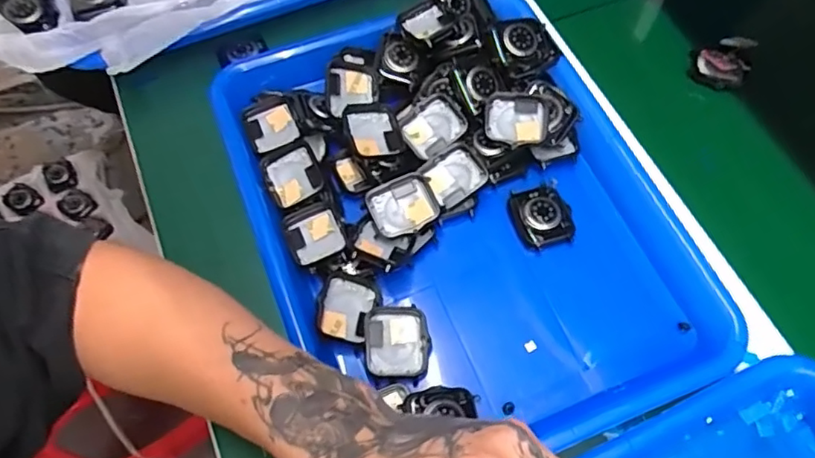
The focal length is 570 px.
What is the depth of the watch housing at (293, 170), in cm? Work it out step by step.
Edges: (267, 189), (321, 163)
Actual span ≈ 4.0 cm
Span in the image = √((321 - 267)² + (189 - 163)²) = 60 px
Depth = focal length · actual span / span in the image = 570 · 4.0 / 60 = 38.0 cm
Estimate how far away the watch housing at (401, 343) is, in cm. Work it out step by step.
Edges: (397, 306), (397, 380)
Actual span ≈ 4.5 cm
Span in the image = 380 - 306 = 74 px
Depth = focal length · actual span / span in the image = 570 · 4.5 / 74 = 34.7 cm
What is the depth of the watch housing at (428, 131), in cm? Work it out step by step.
Edges: (404, 141), (460, 108)
Actual span ≈ 4.7 cm
Span in the image = √((460 - 404)² + (141 - 108)²) = 65 px
Depth = focal length · actual span / span in the image = 570 · 4.7 / 65 = 41.2 cm
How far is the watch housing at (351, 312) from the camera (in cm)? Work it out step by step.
Edges: (361, 277), (340, 341)
Actual span ≈ 4.2 cm
Span in the image = √((361 - 340)² + (341 - 277)²) = 67 px
Depth = focal length · actual span / span in the image = 570 · 4.2 / 67 = 35.7 cm
